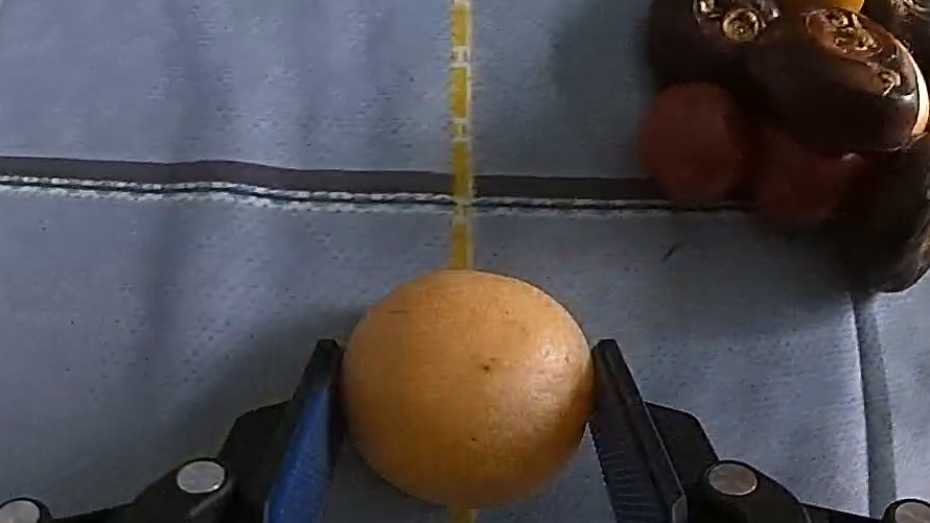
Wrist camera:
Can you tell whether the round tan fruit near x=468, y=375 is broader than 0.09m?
No.
